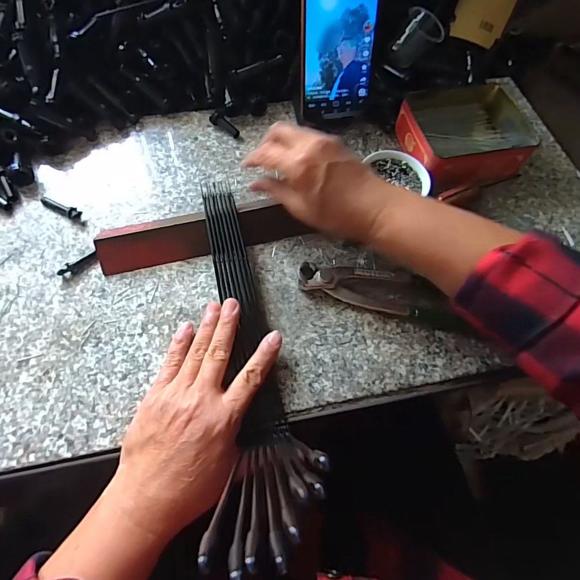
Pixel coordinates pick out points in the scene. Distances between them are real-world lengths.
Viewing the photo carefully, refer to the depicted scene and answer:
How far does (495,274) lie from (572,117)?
439mm

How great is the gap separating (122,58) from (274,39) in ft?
0.576

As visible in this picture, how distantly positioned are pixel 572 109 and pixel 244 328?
1.840ft

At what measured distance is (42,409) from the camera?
1.036ft

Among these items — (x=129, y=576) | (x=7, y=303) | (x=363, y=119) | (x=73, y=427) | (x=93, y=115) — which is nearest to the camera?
(x=129, y=576)

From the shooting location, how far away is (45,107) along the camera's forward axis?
1.249 ft

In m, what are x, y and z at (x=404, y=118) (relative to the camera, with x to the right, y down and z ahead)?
(0.127, -0.192, 0.423)

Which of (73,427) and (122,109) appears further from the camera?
(122,109)

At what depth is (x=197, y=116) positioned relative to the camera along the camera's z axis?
0.447 meters

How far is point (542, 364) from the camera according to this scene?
11.02 inches

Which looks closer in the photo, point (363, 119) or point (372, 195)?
point (372, 195)

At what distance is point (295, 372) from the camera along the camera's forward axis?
34.3cm

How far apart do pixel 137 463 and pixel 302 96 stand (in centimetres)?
37.7

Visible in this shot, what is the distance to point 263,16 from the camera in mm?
415

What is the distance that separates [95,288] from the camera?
0.356 m

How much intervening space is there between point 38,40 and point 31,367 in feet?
1.133

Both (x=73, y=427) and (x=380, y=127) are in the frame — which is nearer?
(x=73, y=427)

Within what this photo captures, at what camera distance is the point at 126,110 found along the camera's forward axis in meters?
0.424

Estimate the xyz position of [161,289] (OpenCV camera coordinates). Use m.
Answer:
(-0.120, -0.002, 0.360)

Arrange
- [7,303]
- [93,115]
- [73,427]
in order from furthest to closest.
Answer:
[93,115]
[7,303]
[73,427]

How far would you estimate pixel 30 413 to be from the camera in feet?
1.030

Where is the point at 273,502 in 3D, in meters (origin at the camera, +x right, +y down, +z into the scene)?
(-0.021, 0.242, 0.491)

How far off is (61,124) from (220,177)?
0.178 metres
